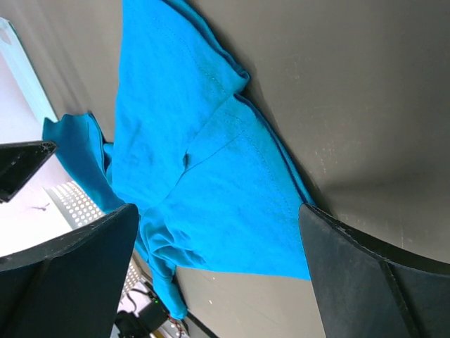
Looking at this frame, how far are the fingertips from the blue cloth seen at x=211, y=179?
about 7.3 cm
